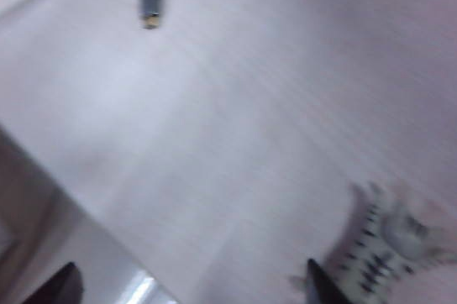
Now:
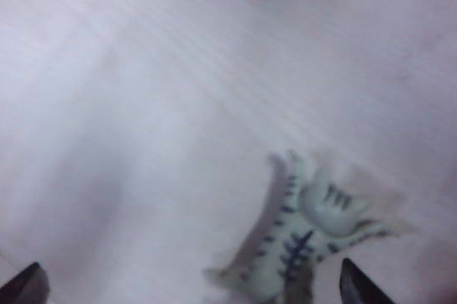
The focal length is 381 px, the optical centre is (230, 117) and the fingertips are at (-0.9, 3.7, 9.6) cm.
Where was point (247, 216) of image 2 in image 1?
[329, 235]
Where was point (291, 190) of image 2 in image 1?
[373, 217]
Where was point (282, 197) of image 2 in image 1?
[364, 223]
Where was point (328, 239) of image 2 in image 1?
[406, 262]
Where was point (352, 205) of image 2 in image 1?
[427, 235]
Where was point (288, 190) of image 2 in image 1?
[370, 217]
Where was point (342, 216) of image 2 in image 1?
[418, 243]
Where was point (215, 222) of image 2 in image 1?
[300, 238]
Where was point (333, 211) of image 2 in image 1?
[410, 239]
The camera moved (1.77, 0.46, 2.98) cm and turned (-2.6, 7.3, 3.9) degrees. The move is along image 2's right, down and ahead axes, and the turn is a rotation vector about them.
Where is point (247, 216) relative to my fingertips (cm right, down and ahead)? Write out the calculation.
Match in image 1: (329, 235)
Lens distortion: small
Corrected for the turn = (329, 235) rotated by (2.6, -7.3, -3.9) degrees = (285, 208)
Disparity in x = 285 - 247 = 38 px
Pixels from centre = 285 - 230 = 55 px
Depth = (focal length * move right - pixels from centre * move ahead) / disparity = (381 * 1.77 - 55 * 2.98) / 38 = (674.37 - 163.9) / 38 = 510.47 / 38 = 13.4 cm
Right of the camera = (x - centre x) * depth / focal length = (247 - 230) * 13.4 / 381 = 0.6 cm
Down from the camera = (y - centre y) * depth / focal length = (216 - 117) * 13.4 / 381 = 3.5 cm
Offset = (right, down, depth) - fingertips = (0.6, 3.5, 13.4) - (-0.9, 3.7, 9.6) = (1.5, -0.2, 3.8) cm
Is that point where the fingertips would close? no
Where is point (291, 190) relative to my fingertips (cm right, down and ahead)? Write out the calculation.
Match in image 1: (373, 217)
Lens distortion: small
Corrected for the turn = (373, 217) rotated by (2.6, -7.3, -3.9) degrees = (324, 187)
Disparity in x = 324 - 291 = 33 px
Pixels from centre = 324 - 230 = 94 px
Depth = (focal length * move right - pixels from centre * move ahead) / disparity = (381 * 1.77 - 94 * 2.98) / 33 = (674.37 - 280.12) / 33 = 394.25 / 33 = 11.9 cm
Right of the camera = (x - centre x) * depth / focal length = (291 - 230) * 11.9 / 381 = 1.9 cm
Down from the camera = (y - centre y) * depth / focal length = (190 - 117) * 11.9 / 381 = 2.3 cm
Offset = (right, down, depth) - fingertips = (1.9, 2.3, 11.9) - (-0.9, 3.7, 9.6) = (2.8, -1.4, 2.3) cm
Is that point where the fingertips would close? no
